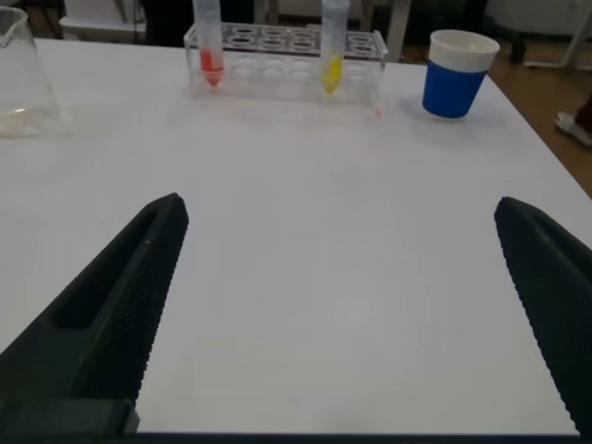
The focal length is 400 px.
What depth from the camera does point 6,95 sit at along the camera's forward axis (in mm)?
404

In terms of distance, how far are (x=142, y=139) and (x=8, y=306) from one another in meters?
0.222

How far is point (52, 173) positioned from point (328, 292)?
0.292 meters

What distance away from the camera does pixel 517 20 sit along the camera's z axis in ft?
10.382

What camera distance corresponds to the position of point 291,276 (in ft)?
1.003

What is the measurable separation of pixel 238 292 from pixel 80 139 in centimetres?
27.5

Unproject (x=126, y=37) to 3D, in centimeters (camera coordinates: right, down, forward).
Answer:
(-85.2, -92.8, 204.7)

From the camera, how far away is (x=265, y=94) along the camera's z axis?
531 millimetres

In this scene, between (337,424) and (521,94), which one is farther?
(521,94)

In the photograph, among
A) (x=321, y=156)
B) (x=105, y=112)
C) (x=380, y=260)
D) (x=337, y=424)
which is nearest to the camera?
(x=337, y=424)

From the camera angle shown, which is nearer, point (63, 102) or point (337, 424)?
point (337, 424)

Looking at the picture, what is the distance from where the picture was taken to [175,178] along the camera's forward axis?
1.288 ft

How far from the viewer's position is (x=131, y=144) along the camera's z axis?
434 millimetres

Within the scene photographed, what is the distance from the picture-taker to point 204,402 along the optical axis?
0.766 ft

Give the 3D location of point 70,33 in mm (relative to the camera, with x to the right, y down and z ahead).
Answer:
(-1126, -942, 2043)

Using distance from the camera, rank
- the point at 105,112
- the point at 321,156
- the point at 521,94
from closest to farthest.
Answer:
1. the point at 321,156
2. the point at 105,112
3. the point at 521,94

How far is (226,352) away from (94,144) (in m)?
0.293

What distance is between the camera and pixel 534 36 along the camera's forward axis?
323.6cm

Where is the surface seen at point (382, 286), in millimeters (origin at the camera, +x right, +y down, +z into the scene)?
(66, 49, 301)

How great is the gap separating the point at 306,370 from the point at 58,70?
548 millimetres

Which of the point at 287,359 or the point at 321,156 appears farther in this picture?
the point at 321,156

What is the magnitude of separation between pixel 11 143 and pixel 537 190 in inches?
21.57

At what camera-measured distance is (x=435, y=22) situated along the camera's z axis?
2.851m
